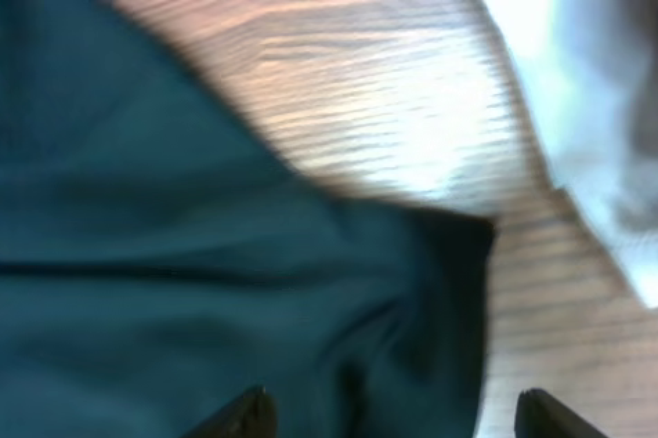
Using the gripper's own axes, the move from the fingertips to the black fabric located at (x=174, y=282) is 4.5 inches to the left, 1.6 inches down and 5.1 inches forward.
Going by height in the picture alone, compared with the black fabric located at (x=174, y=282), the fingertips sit lower.
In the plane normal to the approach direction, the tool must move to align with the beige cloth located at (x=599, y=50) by 2.2 inches to the right and 2.7 inches up.
